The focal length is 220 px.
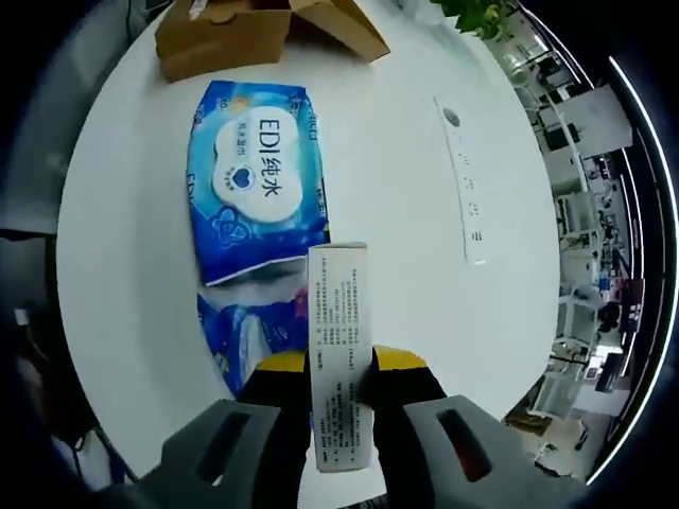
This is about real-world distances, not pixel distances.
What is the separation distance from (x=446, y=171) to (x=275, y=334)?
11.82 inches

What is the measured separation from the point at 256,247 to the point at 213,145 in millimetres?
97

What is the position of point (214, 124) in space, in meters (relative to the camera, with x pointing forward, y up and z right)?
(0.152, 0.111, -0.111)

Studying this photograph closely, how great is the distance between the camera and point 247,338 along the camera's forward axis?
138 mm

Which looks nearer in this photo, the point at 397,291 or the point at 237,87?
the point at 237,87

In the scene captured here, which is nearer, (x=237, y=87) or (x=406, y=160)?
(x=237, y=87)

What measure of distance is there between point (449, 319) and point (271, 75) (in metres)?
0.398

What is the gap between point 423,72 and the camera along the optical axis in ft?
1.000

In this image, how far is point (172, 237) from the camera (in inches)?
6.60

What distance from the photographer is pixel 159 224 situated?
0.163m

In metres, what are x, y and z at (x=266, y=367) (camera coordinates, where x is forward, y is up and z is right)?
(0.084, -0.050, -0.032)

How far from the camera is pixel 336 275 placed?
0.102 m

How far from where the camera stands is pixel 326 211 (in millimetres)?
179

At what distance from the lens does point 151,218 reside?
0.159 m

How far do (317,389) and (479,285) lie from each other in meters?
0.308

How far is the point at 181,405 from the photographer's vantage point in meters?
0.152

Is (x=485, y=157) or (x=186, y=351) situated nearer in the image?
(x=186, y=351)

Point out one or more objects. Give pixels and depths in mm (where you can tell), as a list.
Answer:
- box (228, 32)
- blue wet-wipe pack (258, 180): 162 mm
- thin strip (464, 180): 300 mm
- white printed carton (337, 339): 93 mm
